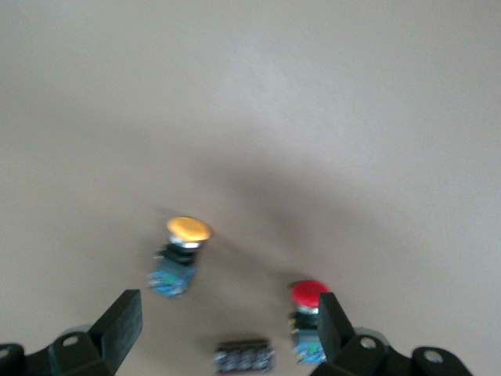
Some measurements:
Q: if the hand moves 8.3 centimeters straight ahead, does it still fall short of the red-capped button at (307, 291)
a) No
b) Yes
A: b
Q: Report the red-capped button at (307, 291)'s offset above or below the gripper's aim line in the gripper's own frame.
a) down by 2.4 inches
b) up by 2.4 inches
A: a
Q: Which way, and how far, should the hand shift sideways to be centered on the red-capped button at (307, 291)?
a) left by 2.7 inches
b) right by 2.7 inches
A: b
